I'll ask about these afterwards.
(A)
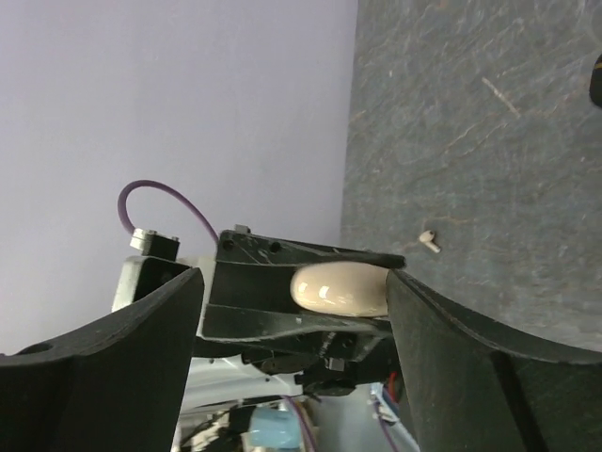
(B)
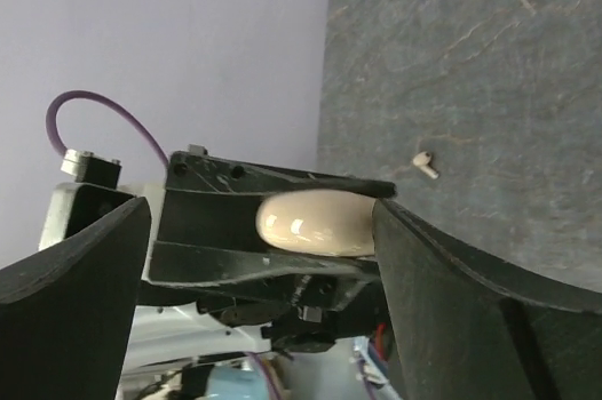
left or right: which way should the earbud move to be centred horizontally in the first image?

Left

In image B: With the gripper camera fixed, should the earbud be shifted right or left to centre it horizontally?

Left

